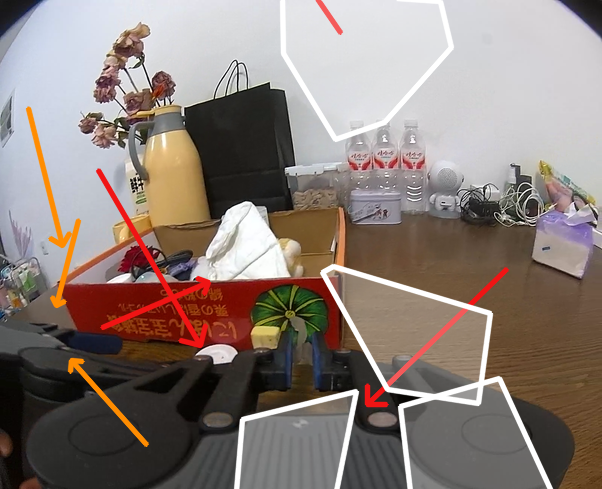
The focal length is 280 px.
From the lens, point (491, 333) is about 20.8 cm away.
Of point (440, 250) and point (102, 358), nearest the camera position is point (102, 358).
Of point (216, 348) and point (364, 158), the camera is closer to point (216, 348).
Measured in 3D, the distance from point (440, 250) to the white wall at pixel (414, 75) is 45.2 cm.
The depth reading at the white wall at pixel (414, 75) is 50.5 cm.
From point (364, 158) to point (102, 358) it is 60.9 cm.
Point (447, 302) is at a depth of 26.6 cm.
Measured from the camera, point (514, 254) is 35.4 cm away.
